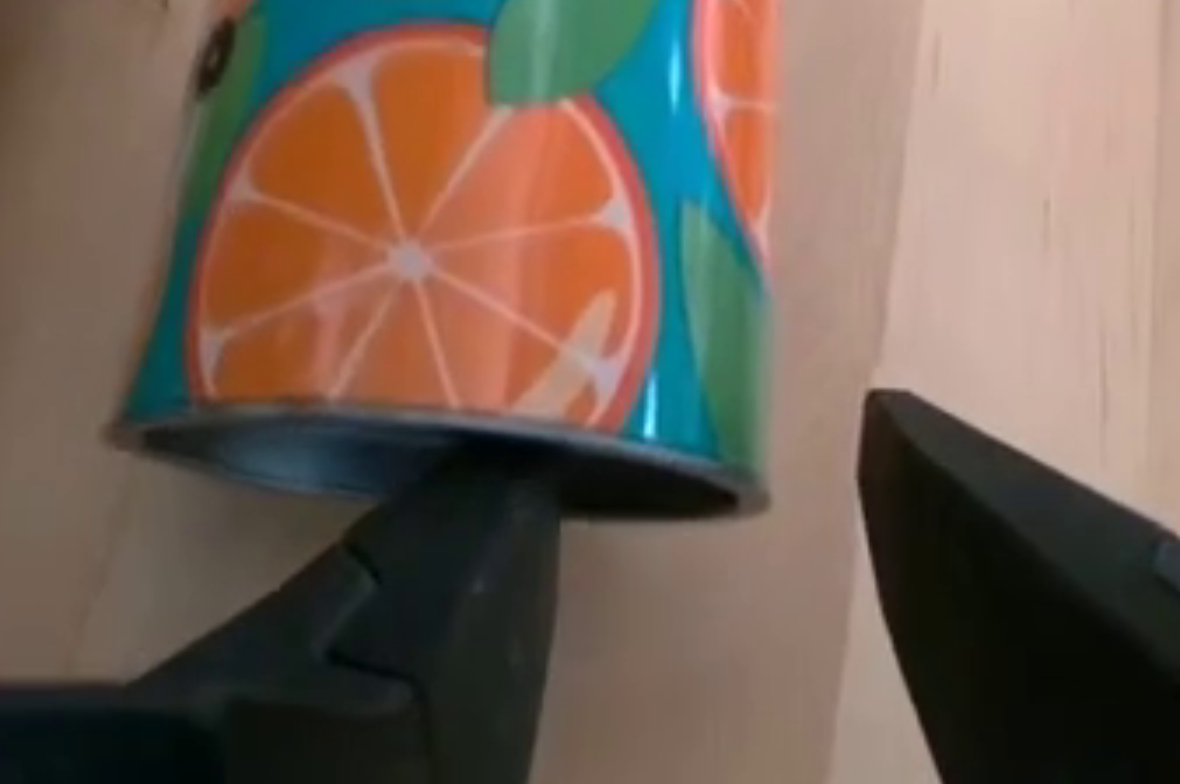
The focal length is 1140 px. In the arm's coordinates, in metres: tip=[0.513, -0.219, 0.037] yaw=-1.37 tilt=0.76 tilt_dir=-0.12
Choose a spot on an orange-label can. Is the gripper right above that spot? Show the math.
Orange-label can: pixel (460, 166)
Spot straight below the gripper: (722, 463)
Gap right in the image ≈ -0.029 m
Gap up in the image ≈ 0.018 m
Image right, in the arm's axes = (cos(yaw), sin(yaw)) = (cos(-1.37), sin(-1.37)) = (0.199, -0.980)
Image up, in the arm's axes = (-sin(yaw), cos(yaw)) = (0.980, 0.199)
Move = gap right × image right + gap up × image up = -0.029 × (0.199, -0.980) + 0.018 × (0.980, 0.199) = (0.012, 0.032) m
Goal = tip + move = (0.513, -0.219) + (0.012, 0.032) = (0.525, -0.187) m
Distance to move = √(0.012² + 0.032²) = 0.034 m
Lined up (within 0.02 m)? 0.034 ≥ 0.02, so no
